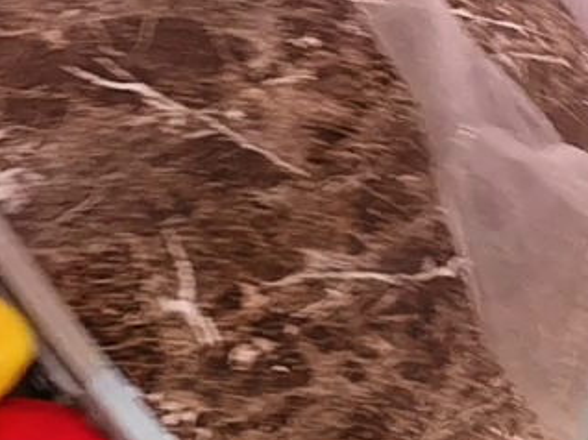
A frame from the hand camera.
What's the depth of pixel (267,122) in this frame?
a. 15 centimetres b. 42 centimetres c. 25 centimetres d. 71 centimetres
b
From the camera, how far is pixel (17,355)?
a. 34 centimetres b. 21 centimetres c. 13 centimetres
b
What distance separates pixel (137,322) from the camera?
a. 32 centimetres b. 8 centimetres c. 16 centimetres
a
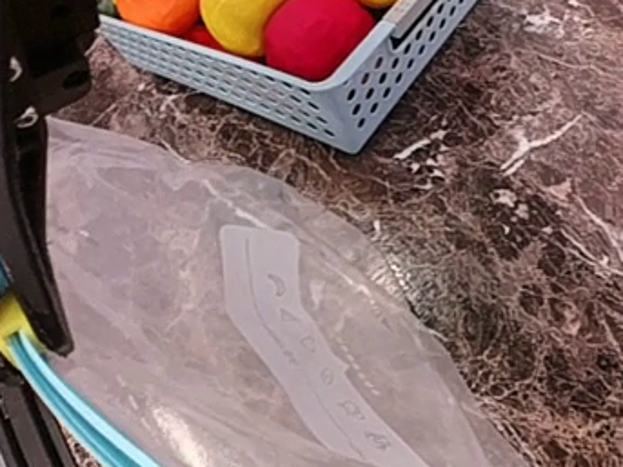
What's the depth of pixel (558,104) in this frame?
a. 39 centimetres b. 20 centimetres c. 79 centimetres
a
From the camera, how far is pixel (29,367)?
a. 1 centimetre b. 2 centimetres c. 5 centimetres d. 11 centimetres
d
What distance separates pixel (253,160) from the camera?
a. 45 centimetres b. 87 centimetres
a
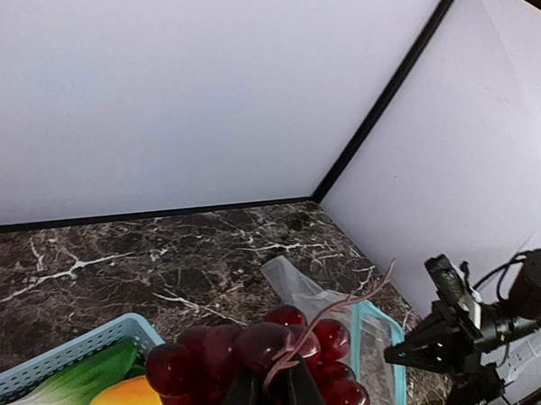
What's the depth of pixel (215,211) in this frame?
a. 72 centimetres b. 101 centimetres c. 141 centimetres
a
From the camera, how far is pixel (25,113)?
a. 33 centimetres b. 59 centimetres
a
What distance separates pixel (373,170) from the camera?
a. 67 centimetres b. 96 centimetres
b
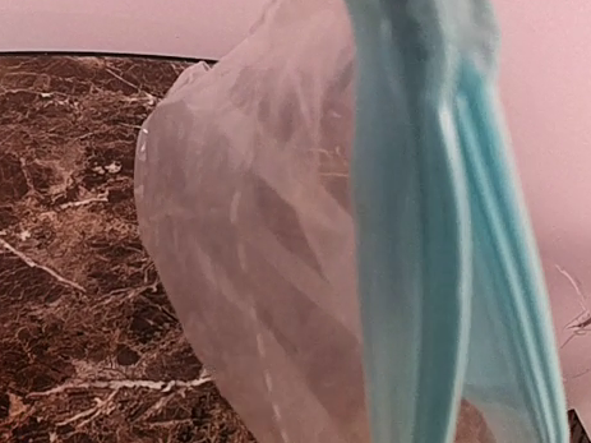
What's the depth of pixel (555,150) in this frame?
a. 57 centimetres b. 99 centimetres
a
From the camera, how far is pixel (192,15)?
a. 51 centimetres b. 95 centimetres
a
What distance separates pixel (586,194) from the camera?
a. 28 centimetres b. 14 centimetres c. 54 centimetres
c
